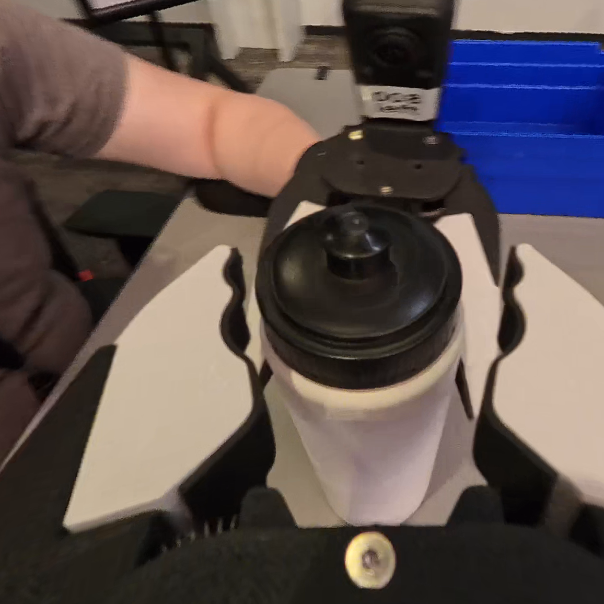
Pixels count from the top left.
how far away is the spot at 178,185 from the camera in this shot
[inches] 73.5 in
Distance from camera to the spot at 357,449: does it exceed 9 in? no
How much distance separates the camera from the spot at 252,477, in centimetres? 8.0 cm
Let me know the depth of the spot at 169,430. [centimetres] 7.7 cm
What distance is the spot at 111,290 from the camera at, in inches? 25.0 in
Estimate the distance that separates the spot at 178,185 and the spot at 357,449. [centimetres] 187.0 cm
